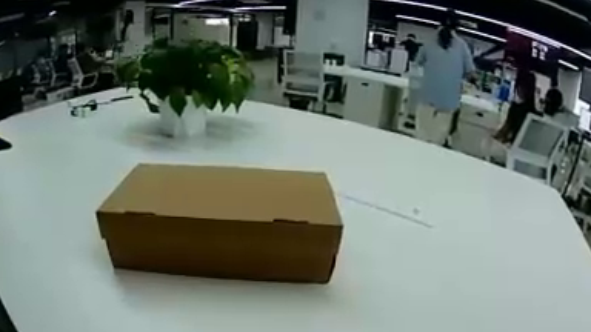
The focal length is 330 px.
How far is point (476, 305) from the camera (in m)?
0.367
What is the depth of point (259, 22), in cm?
543.8
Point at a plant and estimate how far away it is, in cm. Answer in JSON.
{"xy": [208, 73], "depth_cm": 79.3}
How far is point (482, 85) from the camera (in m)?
4.186
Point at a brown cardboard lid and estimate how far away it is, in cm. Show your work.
Position in the image: (180, 191)
Edges: (115, 187), (334, 198)
Size in pixels = √((334 - 115)² + (198 - 187)²) = 219 px
Actual size ≈ 29.5 cm
Distance = focal length · actual size / size in pixels = 330 · 29.5 / 219 = 44.5 cm
